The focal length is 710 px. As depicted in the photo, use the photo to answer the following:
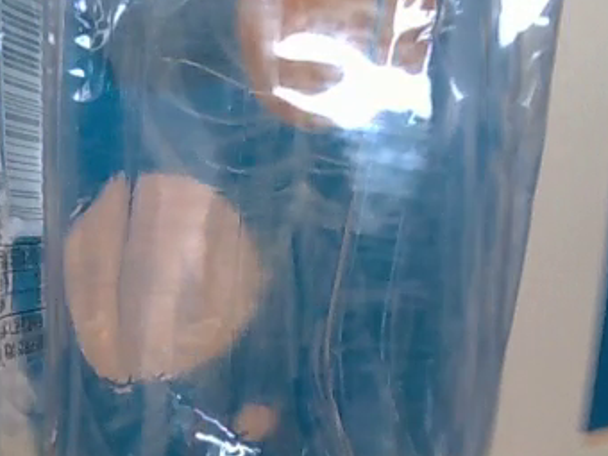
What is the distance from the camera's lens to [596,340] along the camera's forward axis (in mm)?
726

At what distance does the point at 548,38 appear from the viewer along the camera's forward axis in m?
0.621

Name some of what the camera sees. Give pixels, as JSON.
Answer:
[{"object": "clear bottle", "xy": [253, 319]}]

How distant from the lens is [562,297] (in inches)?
27.43

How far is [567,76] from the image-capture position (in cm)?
63.9

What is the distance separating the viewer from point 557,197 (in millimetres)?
666

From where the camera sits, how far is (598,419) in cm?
75.5

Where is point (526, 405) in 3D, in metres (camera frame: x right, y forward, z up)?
(0.217, 0.715, -0.175)

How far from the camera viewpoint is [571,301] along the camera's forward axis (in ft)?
2.300

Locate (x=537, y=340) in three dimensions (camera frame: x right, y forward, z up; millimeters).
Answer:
(219, 698, -108)

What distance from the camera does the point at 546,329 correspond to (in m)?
0.699
